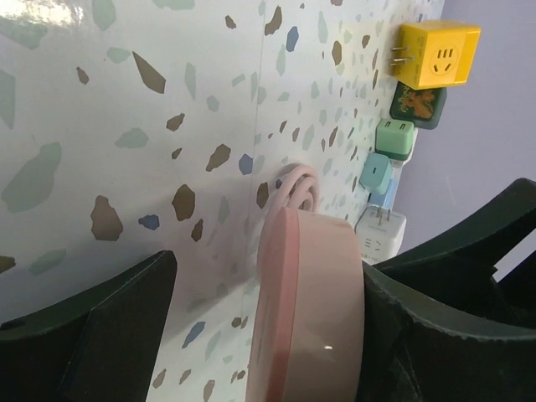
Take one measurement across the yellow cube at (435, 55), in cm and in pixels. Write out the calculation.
Actual span ≈ 7.7 cm
Opposite edges: (398, 48), (472, 62)
Span in pixels = √((472 − 398)² + (62 − 48)²) = 75 px
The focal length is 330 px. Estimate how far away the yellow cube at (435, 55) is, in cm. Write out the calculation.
Distance from the camera = focal length × actual span / span in pixels = 330 × 7.7 / 75 = 33.9 cm
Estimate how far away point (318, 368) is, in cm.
9.5
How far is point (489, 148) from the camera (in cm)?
58.5
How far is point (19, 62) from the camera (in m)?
0.09
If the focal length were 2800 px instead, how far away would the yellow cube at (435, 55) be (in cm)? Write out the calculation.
Distance from the camera = focal length × actual span / span in pixels = 2800 × 7.7 / 75 = 287.5 cm
